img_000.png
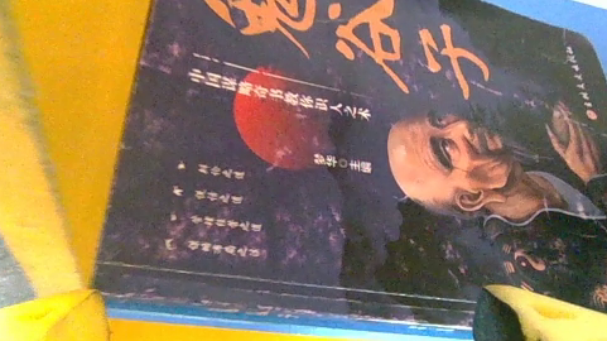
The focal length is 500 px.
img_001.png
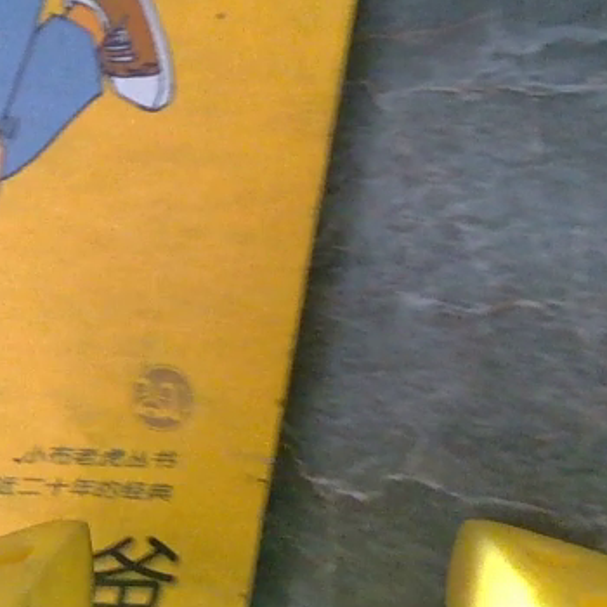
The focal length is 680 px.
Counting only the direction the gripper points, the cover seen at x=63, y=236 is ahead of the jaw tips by 2.7 cm.
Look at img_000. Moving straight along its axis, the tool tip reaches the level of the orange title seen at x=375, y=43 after 12.7 cm.
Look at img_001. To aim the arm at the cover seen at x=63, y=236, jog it 3.3 cm to the left and 3.6 cm up.
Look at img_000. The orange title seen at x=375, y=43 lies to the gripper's right.
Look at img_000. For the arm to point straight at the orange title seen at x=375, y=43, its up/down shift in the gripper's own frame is 1.6 cm up.
